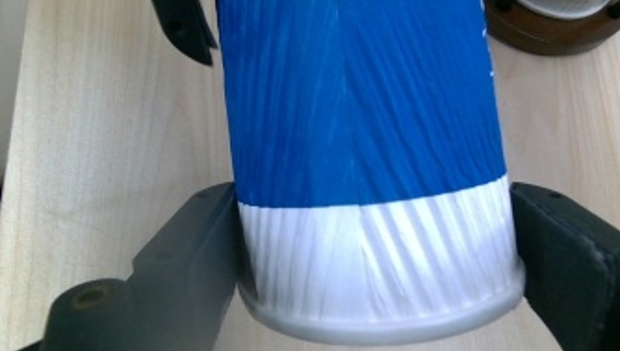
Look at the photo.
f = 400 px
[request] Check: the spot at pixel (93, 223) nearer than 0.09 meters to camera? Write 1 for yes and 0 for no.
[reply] 0
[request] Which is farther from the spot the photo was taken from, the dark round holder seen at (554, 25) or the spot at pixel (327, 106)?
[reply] dark round holder seen at (554, 25)
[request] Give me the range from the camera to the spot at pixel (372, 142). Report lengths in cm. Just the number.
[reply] 6.3
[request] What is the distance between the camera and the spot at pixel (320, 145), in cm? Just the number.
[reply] 6.5
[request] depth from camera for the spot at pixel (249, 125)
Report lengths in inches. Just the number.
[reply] 2.8
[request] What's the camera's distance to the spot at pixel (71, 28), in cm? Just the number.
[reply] 20.1
